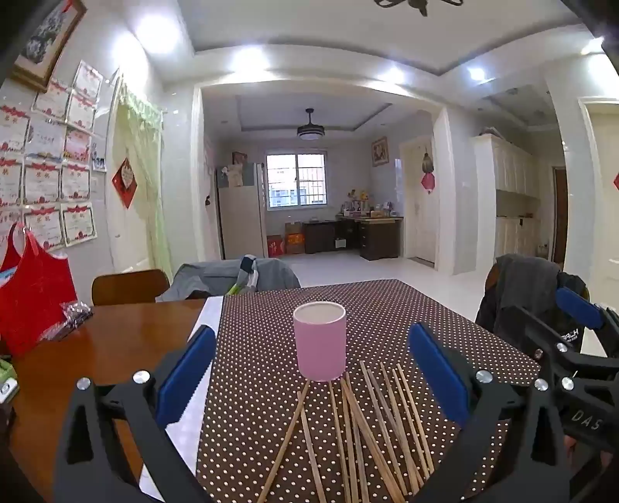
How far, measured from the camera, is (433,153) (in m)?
2.779

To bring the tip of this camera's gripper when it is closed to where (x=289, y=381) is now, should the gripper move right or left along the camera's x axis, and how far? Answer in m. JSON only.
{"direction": "left", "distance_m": 0.033}

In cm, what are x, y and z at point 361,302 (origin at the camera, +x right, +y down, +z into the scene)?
(13.2, 11.5, 61.2)

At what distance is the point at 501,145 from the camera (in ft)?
7.300

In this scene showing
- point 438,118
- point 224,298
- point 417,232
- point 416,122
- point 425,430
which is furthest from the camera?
point 417,232

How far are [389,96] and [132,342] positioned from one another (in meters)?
3.161

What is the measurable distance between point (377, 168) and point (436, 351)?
485.4 cm

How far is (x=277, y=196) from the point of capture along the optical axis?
4.745m

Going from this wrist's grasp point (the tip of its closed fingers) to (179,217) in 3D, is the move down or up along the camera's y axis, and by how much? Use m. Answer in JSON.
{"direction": "up", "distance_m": 0.431}

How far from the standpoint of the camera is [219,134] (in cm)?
366.6

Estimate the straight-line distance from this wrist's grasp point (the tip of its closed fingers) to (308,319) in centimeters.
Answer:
23.6

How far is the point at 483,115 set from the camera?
7.966 ft

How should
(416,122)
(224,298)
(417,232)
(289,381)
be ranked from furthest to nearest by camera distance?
(417,232) → (416,122) → (224,298) → (289,381)

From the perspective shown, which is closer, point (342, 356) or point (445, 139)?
point (342, 356)

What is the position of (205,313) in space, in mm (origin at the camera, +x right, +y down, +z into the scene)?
(-283, 145, 581)

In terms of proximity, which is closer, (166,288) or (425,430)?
(425,430)

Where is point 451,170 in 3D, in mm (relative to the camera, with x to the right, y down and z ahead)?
(1774, -1126, 2492)

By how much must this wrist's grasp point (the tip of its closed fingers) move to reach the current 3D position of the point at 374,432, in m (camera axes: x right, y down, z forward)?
(0.076, 0.174, 0.094)

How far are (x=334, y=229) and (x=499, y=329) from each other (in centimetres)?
414.0

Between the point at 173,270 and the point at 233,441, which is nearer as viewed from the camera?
the point at 233,441

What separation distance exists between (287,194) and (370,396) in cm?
477.5

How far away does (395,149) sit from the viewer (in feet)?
12.112

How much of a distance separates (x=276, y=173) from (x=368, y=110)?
224.5 centimetres

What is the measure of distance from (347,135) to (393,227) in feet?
7.174

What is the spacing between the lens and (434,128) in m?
2.583

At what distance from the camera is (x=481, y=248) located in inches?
106.30

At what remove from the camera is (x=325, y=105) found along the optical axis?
319.7 centimetres
